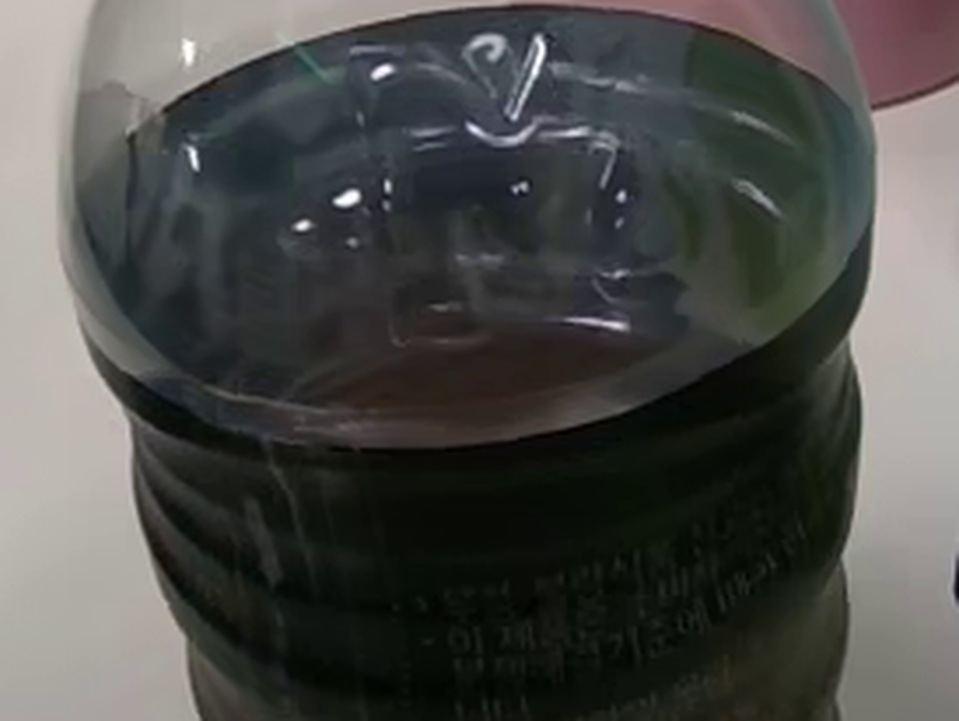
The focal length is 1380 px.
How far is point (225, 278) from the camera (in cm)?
9.5
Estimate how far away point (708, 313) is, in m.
0.096
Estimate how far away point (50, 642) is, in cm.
23.3
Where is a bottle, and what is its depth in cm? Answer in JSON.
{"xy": [470, 250], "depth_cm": 9.3}
